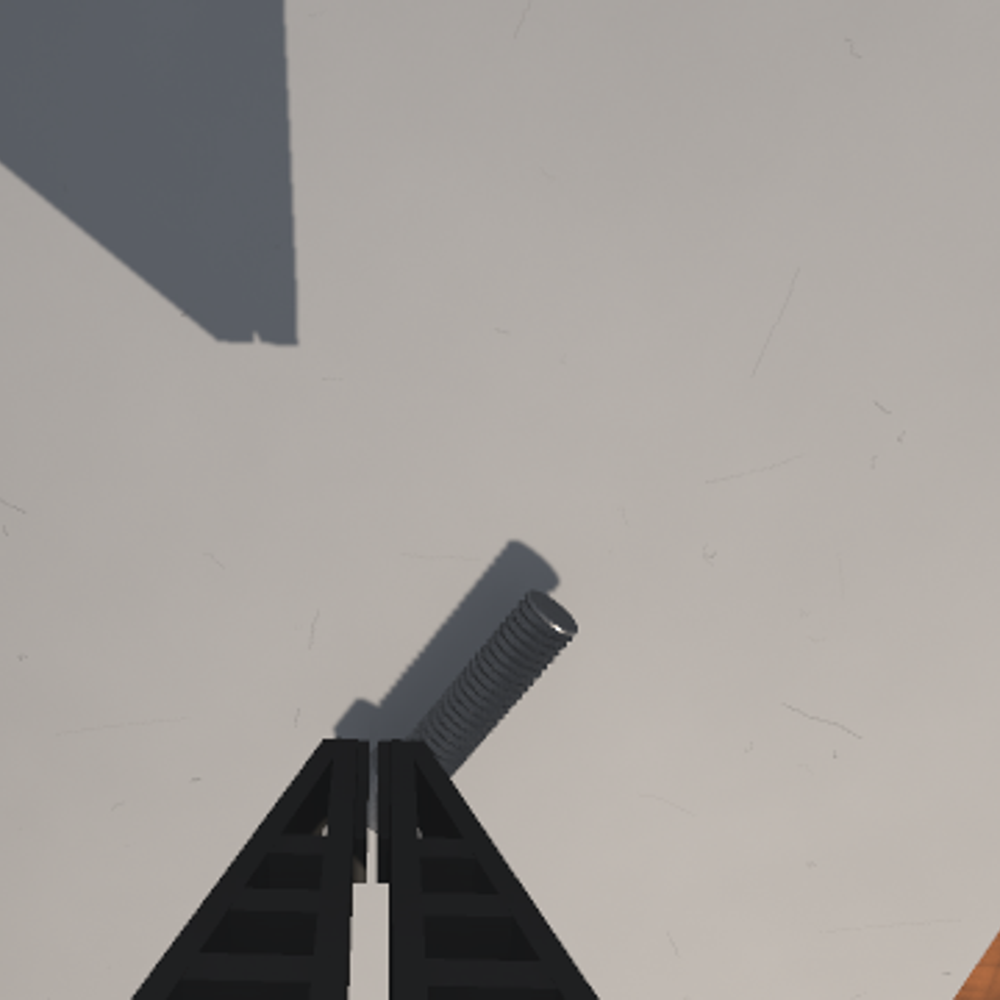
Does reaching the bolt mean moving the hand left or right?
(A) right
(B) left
(A) right
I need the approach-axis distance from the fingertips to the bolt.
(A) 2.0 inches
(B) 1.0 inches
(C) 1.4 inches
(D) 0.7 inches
(A) 2.0 inches
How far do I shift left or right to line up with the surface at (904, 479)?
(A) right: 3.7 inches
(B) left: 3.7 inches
(A) right: 3.7 inches
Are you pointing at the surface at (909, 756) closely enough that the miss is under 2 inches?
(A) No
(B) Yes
(A) No
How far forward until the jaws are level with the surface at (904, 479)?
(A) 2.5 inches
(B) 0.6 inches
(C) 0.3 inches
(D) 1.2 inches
(A) 2.5 inches
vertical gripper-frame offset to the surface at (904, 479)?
Up: 0.6 inches.
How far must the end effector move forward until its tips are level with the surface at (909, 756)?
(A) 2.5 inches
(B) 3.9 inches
(A) 2.5 inches
